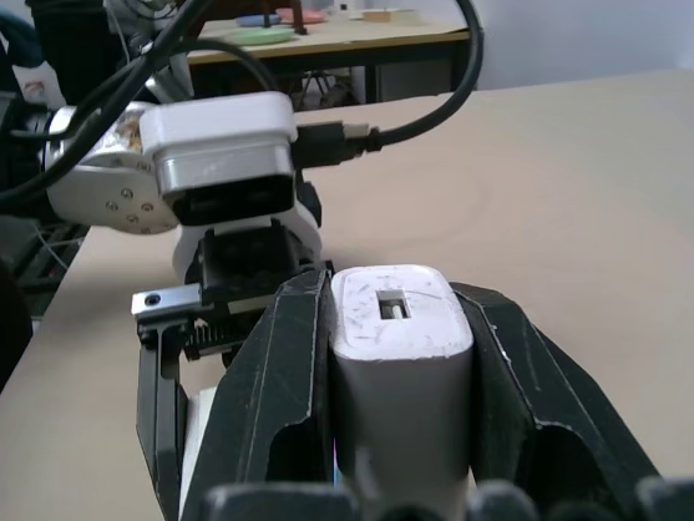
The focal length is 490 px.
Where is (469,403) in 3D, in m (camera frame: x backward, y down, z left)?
(-0.076, 0.022, -0.019)

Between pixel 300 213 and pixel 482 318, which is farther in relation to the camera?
pixel 300 213

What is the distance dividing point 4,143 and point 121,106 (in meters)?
0.12

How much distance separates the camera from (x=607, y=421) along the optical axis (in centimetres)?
6.1

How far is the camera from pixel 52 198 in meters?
0.25

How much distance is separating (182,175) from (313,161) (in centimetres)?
5.1

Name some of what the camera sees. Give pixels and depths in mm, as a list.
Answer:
- white charger (400, 340): 73 mm

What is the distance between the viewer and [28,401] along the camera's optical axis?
0.23 m

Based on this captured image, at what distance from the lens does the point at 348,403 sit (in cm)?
7.4

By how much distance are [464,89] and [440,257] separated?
0.14m

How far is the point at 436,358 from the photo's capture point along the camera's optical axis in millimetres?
70

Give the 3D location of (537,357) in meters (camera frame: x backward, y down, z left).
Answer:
(-0.068, 0.013, -0.026)

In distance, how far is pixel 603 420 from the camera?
61mm

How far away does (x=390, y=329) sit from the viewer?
0.08 m

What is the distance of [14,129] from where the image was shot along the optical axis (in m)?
0.23

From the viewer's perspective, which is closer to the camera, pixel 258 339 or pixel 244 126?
pixel 258 339
